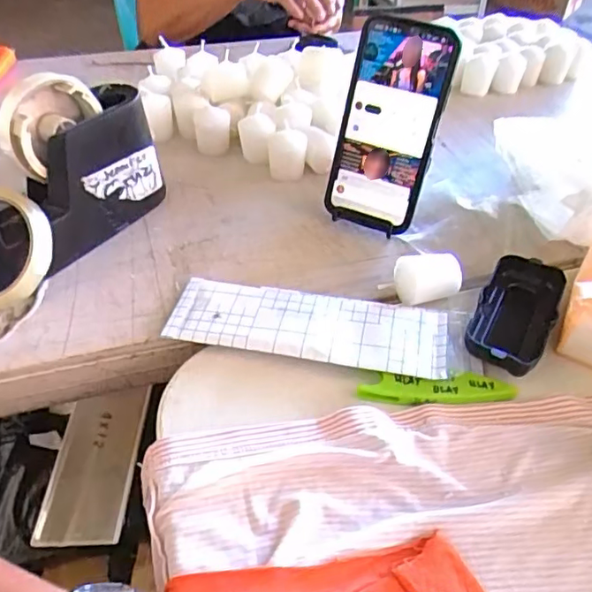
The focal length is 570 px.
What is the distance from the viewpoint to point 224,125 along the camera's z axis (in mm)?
588

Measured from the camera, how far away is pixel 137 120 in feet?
1.543

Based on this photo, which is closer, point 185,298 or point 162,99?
point 185,298

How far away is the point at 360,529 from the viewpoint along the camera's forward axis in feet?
1.052

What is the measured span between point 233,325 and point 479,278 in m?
0.215

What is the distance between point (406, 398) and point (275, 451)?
0.313 feet

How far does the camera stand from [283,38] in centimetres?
91.1

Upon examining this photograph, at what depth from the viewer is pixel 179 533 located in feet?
1.038

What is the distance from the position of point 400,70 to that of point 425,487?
1.030 feet

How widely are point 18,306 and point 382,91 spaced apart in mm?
335

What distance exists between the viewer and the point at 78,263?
47.2cm

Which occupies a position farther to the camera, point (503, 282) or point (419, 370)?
point (503, 282)

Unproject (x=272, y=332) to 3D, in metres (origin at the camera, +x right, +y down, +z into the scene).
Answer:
(-0.017, 0.026, 0.407)

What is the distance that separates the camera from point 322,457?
34.5cm

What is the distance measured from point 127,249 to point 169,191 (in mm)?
86

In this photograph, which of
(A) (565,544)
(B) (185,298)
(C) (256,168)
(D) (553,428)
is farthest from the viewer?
(C) (256,168)

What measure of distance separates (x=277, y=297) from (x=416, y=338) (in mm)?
109

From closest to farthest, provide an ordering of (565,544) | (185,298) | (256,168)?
(565,544)
(185,298)
(256,168)

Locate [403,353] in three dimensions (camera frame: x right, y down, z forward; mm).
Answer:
(75, 40, 394)

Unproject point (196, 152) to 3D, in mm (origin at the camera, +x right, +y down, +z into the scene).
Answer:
(-106, -154, 603)

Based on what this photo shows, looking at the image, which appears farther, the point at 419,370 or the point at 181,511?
the point at 419,370

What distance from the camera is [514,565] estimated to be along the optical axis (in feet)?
1.012

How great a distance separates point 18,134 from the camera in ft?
1.361
